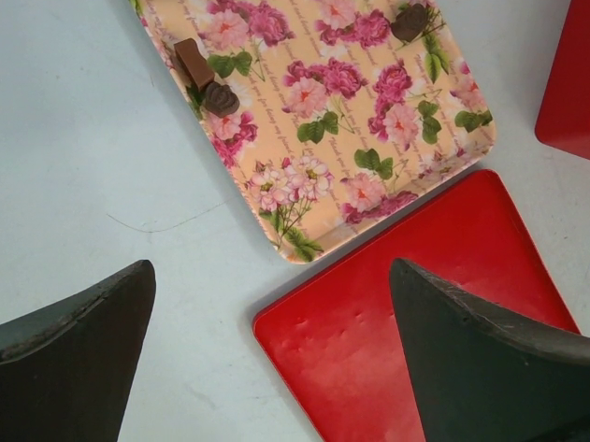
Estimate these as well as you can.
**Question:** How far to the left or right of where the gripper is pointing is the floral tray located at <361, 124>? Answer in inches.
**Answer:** right 2.9 inches

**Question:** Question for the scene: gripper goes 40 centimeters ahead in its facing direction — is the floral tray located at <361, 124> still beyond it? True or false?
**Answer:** false

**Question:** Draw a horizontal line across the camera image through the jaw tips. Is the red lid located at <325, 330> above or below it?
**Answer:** below

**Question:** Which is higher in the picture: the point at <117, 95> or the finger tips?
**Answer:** the point at <117, 95>

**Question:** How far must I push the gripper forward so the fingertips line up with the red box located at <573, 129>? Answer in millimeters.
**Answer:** 178 millimeters

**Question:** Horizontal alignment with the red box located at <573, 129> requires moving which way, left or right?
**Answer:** right

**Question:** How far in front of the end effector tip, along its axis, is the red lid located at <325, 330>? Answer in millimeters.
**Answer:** 60 millimeters

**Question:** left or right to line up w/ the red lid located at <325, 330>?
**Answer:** right

